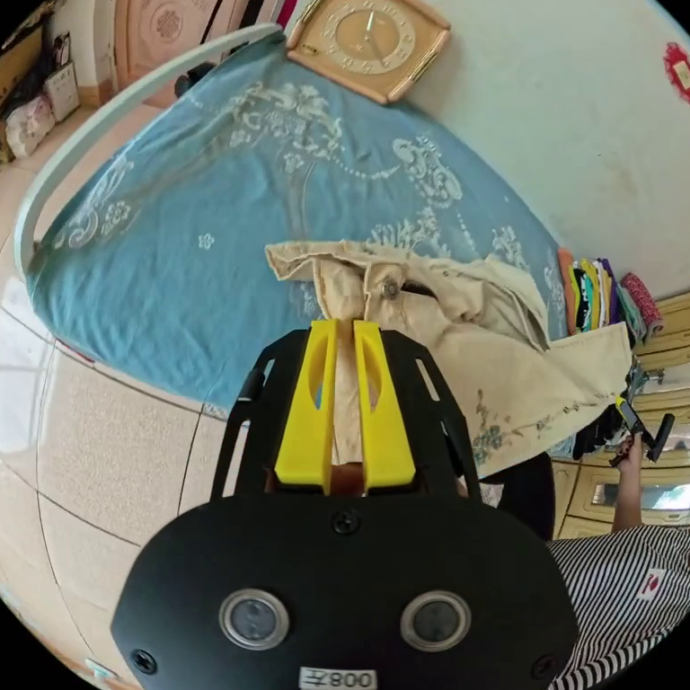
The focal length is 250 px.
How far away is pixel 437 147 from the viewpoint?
0.551 meters

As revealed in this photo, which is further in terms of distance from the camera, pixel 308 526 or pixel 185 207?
pixel 185 207

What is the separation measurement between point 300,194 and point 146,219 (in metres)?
0.234

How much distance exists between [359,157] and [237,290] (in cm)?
36.9

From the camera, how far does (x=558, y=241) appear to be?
85.8cm

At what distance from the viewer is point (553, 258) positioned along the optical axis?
809 mm

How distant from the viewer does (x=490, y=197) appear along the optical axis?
622 millimetres

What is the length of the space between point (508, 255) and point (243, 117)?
0.731 metres

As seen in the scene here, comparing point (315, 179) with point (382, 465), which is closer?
point (382, 465)

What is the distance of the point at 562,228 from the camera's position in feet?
2.598

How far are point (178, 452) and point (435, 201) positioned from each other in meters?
0.987

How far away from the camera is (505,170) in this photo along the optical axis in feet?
2.217

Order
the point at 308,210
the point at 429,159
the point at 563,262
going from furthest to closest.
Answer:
the point at 563,262 > the point at 429,159 > the point at 308,210

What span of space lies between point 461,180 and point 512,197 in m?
0.324

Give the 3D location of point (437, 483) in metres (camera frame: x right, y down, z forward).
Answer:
(0.025, 0.038, 0.061)

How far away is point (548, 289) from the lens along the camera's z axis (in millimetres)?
720

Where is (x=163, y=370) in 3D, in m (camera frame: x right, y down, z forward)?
(-0.215, 0.032, 0.256)

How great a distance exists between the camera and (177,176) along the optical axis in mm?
271

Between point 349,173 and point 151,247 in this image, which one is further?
point 349,173

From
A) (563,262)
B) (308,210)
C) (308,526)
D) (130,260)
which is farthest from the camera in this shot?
(563,262)

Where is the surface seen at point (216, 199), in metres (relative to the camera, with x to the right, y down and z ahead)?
(-0.184, -0.204, 0.297)

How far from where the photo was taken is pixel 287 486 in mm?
63

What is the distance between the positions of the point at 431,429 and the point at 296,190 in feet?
1.323
